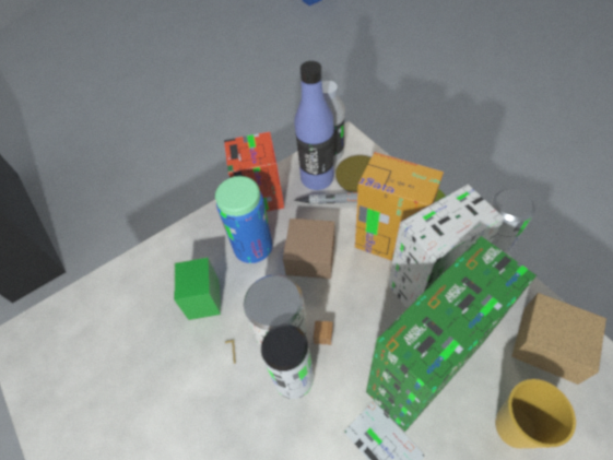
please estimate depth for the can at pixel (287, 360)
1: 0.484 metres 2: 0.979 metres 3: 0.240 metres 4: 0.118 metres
1

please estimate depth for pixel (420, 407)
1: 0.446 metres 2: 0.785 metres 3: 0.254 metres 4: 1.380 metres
1

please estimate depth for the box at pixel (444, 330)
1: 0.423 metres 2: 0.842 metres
1

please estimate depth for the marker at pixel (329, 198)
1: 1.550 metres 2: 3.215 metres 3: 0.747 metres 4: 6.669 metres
3

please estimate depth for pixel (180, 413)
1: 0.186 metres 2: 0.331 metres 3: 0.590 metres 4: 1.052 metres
3

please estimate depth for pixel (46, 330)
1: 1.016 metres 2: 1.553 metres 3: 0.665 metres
3

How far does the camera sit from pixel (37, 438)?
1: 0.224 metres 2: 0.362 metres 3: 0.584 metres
3

